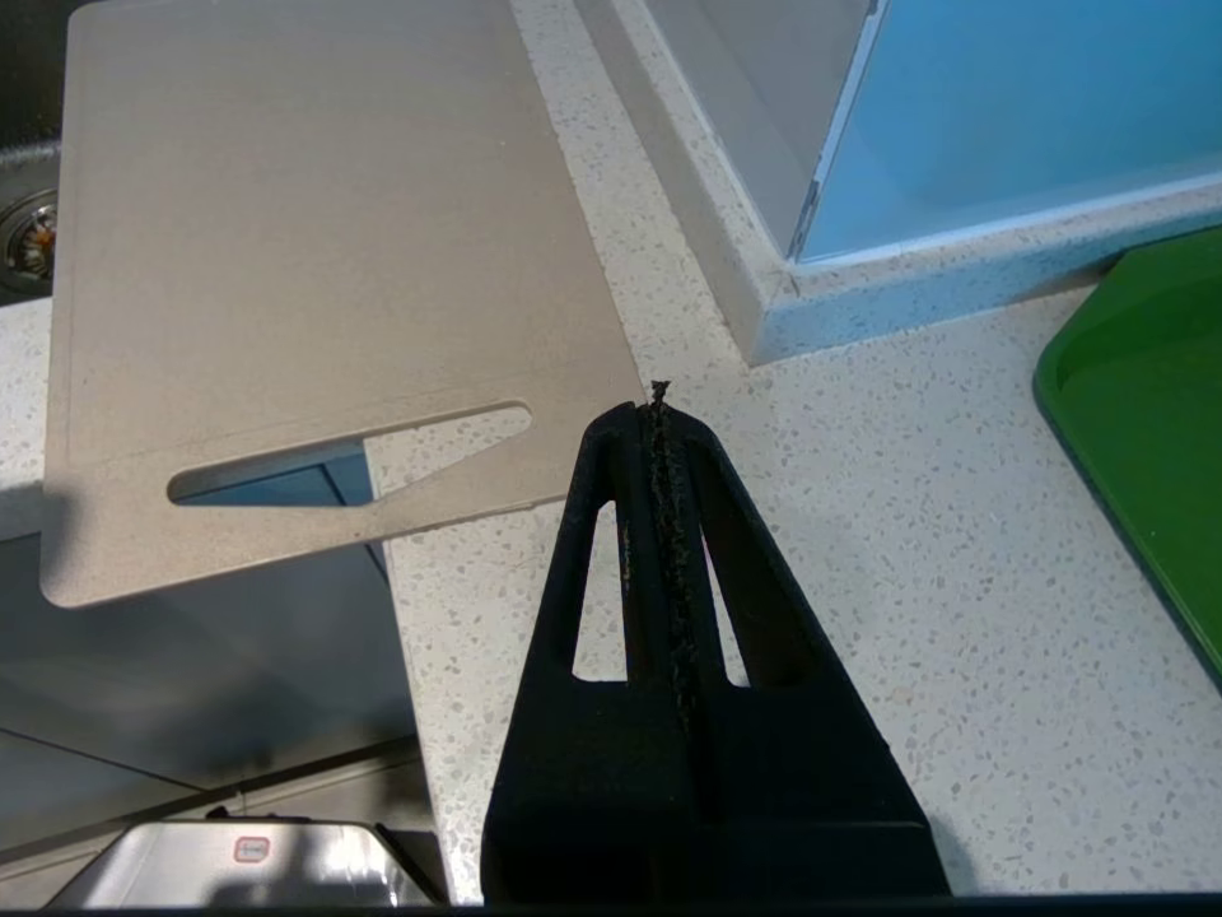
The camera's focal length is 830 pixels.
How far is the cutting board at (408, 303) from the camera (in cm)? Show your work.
Physical span: about 26.3 cm
Edge pixels: (54, 303), (611, 303)
Span in the image = 611 - 54 = 557 px
Depth = focal length * physical span / span in the image = 830 * 26.3 / 557 = 39.2 cm
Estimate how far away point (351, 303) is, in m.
0.382
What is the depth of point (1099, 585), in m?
0.320
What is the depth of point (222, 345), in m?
0.373
